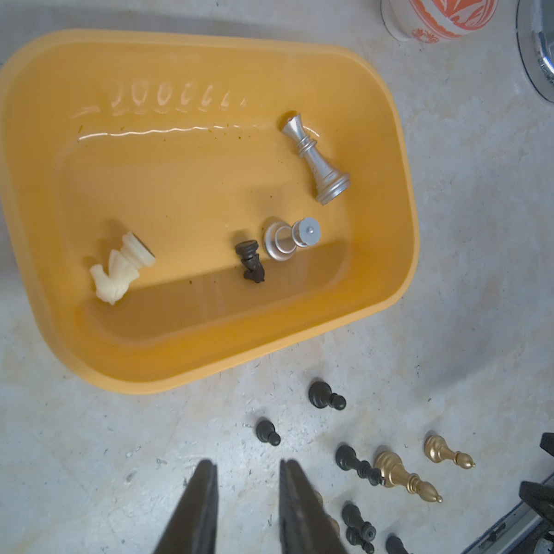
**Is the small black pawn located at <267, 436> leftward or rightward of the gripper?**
With the gripper as reference, the small black pawn located at <267, 436> sits to the right.

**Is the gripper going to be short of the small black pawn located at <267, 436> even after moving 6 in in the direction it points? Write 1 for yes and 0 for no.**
0

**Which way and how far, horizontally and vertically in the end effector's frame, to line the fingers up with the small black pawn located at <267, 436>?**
The in-plane displacement from the gripper axis to the small black pawn located at <267, 436> amounts to 0.9 in to the right and 4.4 in down.

